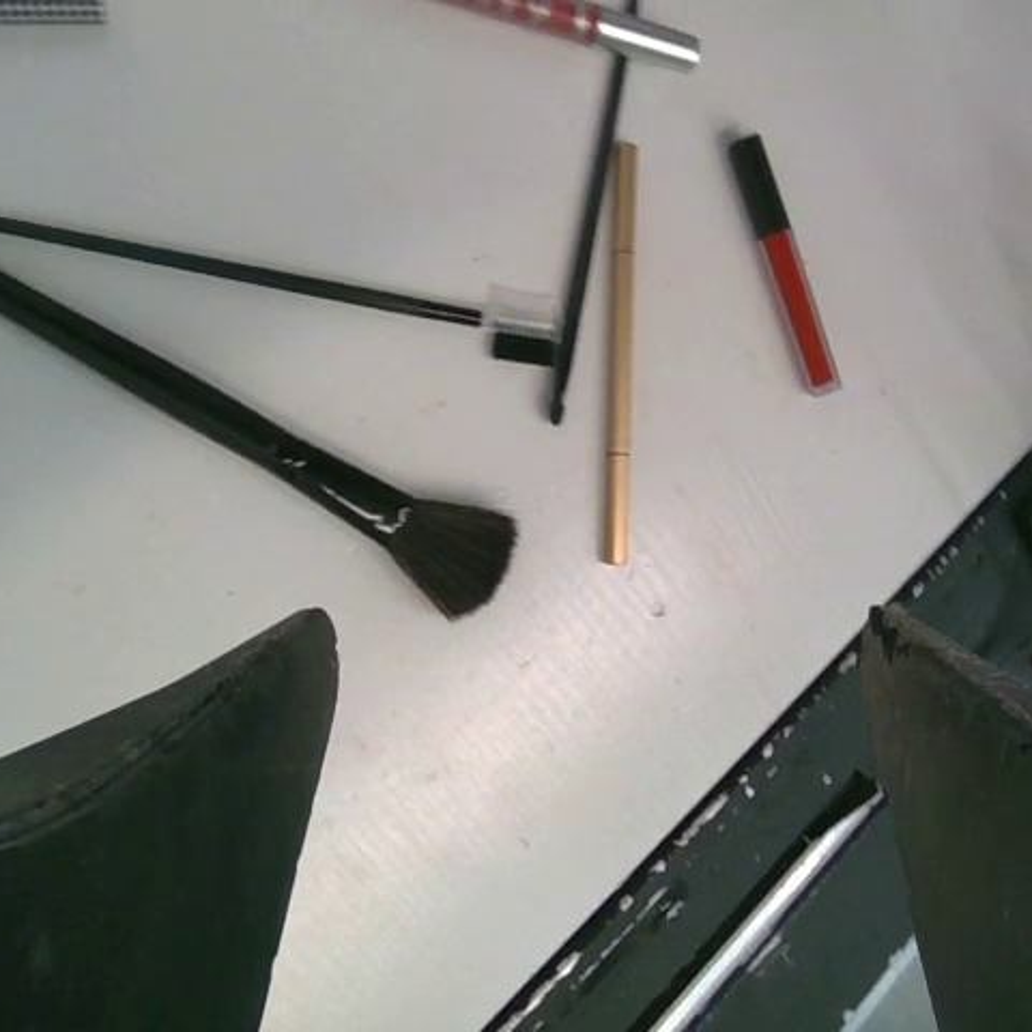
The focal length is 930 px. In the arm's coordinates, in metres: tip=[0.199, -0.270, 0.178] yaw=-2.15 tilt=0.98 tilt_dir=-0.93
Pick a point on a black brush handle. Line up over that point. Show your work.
Black brush handle: pixel (351, 493)
Where the gripper would land: (369, 583)
Gap right in the picture ≈ -0.008 m
Gap up in the picture ≈ 0.028 m
Picture right, in the arm's axes = (cos(yaw), sin(yaw)) = (cos(-2.15), sin(-2.15)) = (-0.547, -0.837)
Picture up, in the arm's axes = (-sin(yaw), cos(yaw)) = (0.837, -0.547)
Move = gap right * picture right + gap up * picture up = -0.008 * (-0.547, -0.837) + 0.028 * (0.837, -0.547) = (0.028, -0.009) m
Target = tip + move = (0.199, -0.270) + (0.028, -0.009) = (0.227, -0.279) m
Length of the move = sqrt(0.028^2 + (-0.009)^2) = 0.029 m
Already lined up (within 0.02 m)? 0.029 >= 0.02, so no
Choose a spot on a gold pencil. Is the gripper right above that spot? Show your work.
Gold pencil: pixel (624, 149)
Where the gripper would land: (369, 583)
Gap right in the picture ≈ 0.090 m
Gap up in the picture ≈ 0.155 m
Picture right, in the arm's axes = (cos(yaw), sin(yaw)) = (cos(-2.15), sin(-2.15)) = (-0.547, -0.837)
Picture up, in the arm's axes = (-sin(yaw), cos(yaw)) = (0.837, -0.547)
Move = gap right * picture right + gap up * picture up = 0.090 * (-0.547, -0.837) + 0.155 * (0.837, -0.547) = (0.081, -0.160) m
Target = tip + move = (0.199, -0.270) + (0.081, -0.160) = (0.280, -0.430) m
Length of the move = sqrt(0.081^2 + (-0.160)^2) = 0.179 m
Lined up (within 0.02 m)? 0.179 >= 0.02, so no
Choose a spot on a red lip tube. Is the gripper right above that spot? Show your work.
Red lip tube: pixel (757, 181)
Where the gripper would land: (369, 583)
Gap right in the picture ≈ 0.145 m
Gap up in the picture ≈ 0.151 m
Picture right, in the arm's axes = (cos(yaw), sin(yaw)) = (cos(-2.15), sin(-2.15)) = (-0.547, -0.837)
Picture up, in the arm's axes = (-sin(yaw), cos(yaw)) = (0.837, -0.547)
Move = gap right * picture right + gap up * picture up = 0.145 * (-0.547, -0.837) + 0.151 * (0.837, -0.547) = (0.047, -0.204) m
Target = tip + move = (0.199, -0.270) + (0.047, -0.204) = (0.246, -0.474) m
Length of the move = sqrt(0.047^2 + (-0.204)^2) = 0.209 m
Lined up (within 0.02 m)? 0.209 >= 0.02, so no
